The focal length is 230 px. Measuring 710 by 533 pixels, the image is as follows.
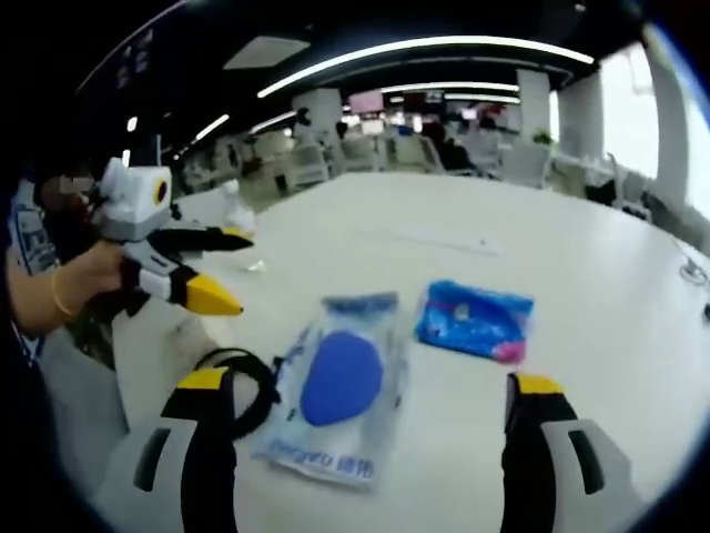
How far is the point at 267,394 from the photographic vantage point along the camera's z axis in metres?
0.194

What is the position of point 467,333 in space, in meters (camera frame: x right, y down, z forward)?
(0.111, 0.069, 0.234)

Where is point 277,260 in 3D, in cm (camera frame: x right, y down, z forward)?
(-17.5, -2.0, 44.9)

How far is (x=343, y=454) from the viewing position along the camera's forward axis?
0.143 meters

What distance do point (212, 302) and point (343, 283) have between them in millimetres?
235

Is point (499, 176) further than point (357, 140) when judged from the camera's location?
No

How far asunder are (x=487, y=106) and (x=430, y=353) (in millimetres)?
5800

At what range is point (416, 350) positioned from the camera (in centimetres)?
23.9

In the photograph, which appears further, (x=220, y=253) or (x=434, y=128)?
(x=434, y=128)

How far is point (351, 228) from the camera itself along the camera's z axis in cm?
52.7

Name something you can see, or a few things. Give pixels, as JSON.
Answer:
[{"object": "clear pouch", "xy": [334, 384]}]

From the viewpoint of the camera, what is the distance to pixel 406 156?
414.1 centimetres

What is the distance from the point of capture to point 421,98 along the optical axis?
2.526 meters

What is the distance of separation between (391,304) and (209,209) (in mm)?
2113

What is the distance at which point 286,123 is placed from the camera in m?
4.557

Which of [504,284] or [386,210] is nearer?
[504,284]

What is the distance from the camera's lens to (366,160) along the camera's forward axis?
2.702m

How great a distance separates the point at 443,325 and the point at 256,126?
6065 millimetres
